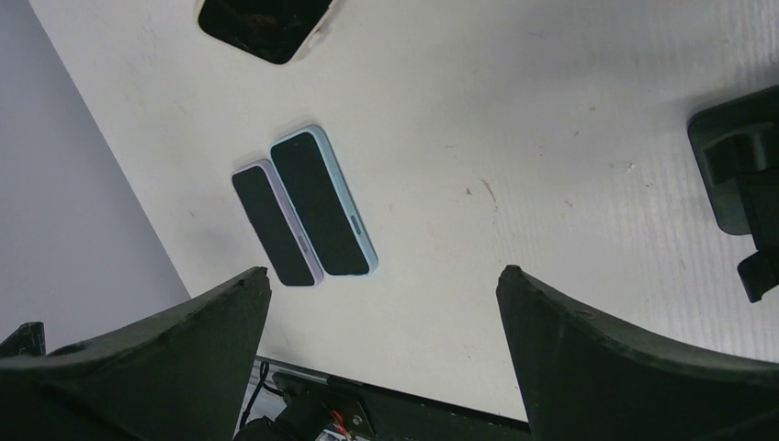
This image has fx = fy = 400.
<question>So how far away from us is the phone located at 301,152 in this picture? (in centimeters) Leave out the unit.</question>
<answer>36.5</answer>
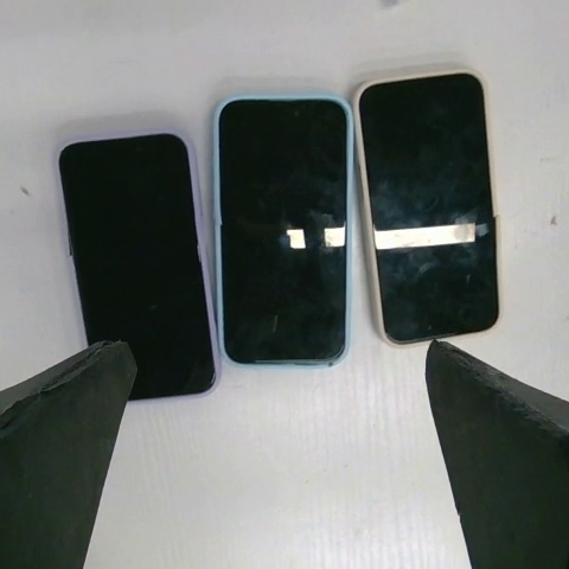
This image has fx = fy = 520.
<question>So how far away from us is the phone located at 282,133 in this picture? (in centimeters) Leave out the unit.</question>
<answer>27.5</answer>
